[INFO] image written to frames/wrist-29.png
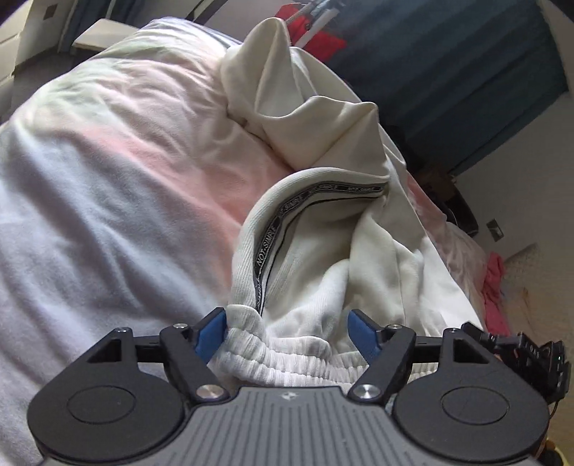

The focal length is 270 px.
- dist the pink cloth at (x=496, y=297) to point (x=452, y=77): 53.7 inches
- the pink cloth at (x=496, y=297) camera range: 38.9 inches
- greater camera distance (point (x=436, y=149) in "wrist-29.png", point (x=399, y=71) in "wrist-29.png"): point (x=436, y=149) in "wrist-29.png"
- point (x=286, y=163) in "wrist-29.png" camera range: 11.6 inches
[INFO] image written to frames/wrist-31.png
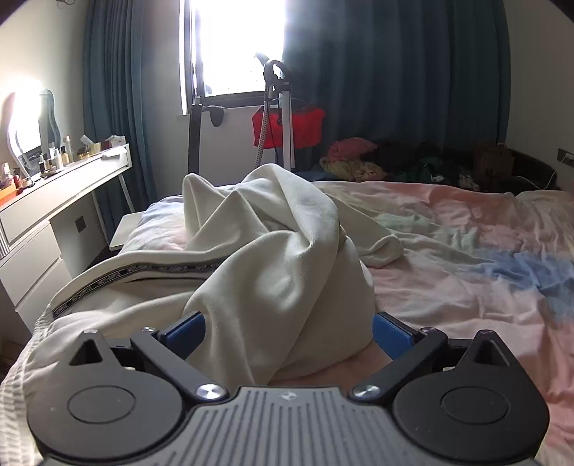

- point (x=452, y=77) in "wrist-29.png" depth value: 47.6 inches
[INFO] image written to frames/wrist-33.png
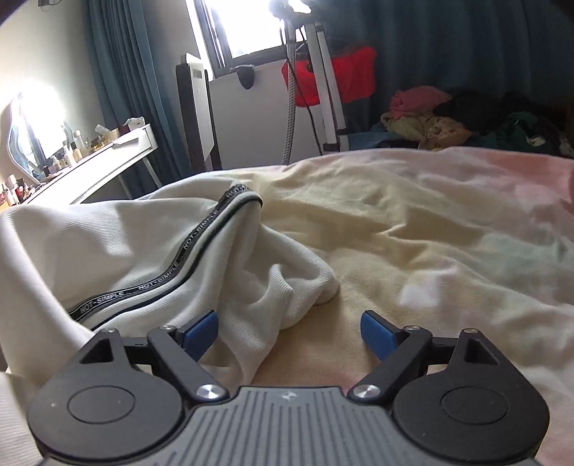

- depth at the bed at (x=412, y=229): 7.1 inches
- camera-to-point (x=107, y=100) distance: 46.2 inches
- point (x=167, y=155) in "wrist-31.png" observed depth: 62.8 inches
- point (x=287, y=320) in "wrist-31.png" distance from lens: 9.0 inches
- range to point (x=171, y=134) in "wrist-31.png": 60.5 inches
